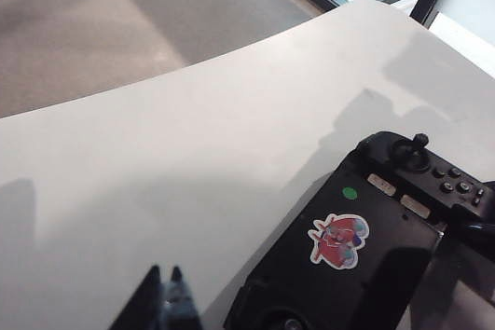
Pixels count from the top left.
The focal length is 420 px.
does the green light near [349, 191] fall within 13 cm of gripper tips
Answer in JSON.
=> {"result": false}
